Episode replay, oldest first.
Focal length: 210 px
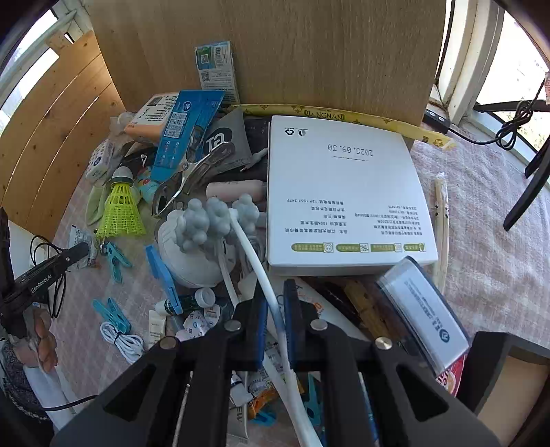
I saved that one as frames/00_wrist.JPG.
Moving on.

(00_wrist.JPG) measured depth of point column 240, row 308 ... 0.091 m.
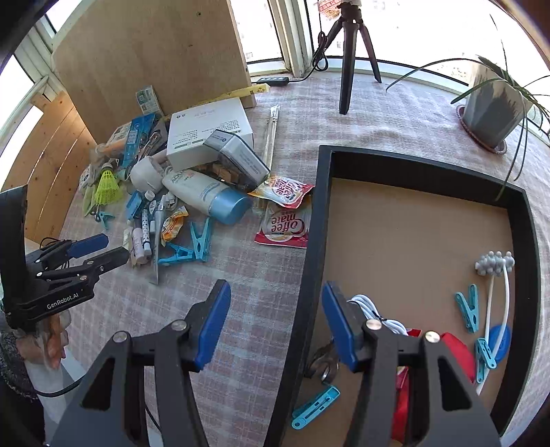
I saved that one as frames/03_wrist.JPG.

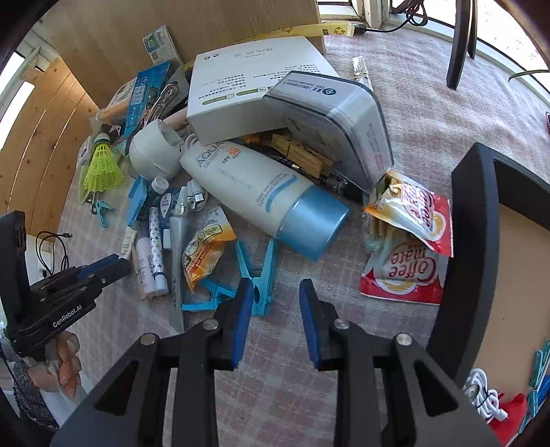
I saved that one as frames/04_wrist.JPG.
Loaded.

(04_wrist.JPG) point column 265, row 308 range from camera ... 0.130 m.
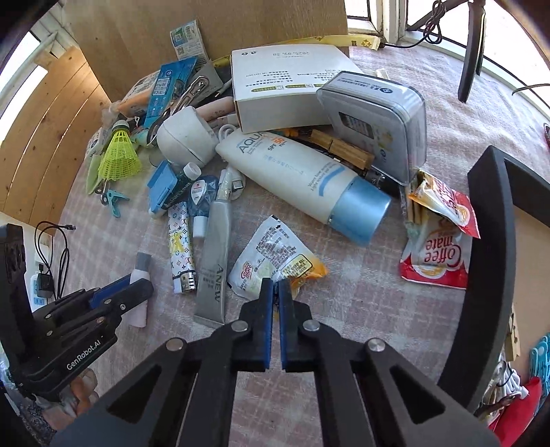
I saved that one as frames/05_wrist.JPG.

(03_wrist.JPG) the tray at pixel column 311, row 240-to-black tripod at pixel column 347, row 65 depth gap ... 0.057 m.
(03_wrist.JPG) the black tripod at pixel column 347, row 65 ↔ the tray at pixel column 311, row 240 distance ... 0.267 m.
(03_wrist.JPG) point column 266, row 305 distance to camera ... 0.204 m.
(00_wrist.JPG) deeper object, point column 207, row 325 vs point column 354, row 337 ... Point column 207, row 325.
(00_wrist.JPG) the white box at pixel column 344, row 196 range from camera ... 0.126 m.
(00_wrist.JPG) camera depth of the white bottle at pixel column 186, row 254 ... 0.132 m.
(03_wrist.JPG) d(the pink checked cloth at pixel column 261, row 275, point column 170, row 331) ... 0.152 m.
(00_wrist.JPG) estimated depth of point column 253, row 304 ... 0.094 m.
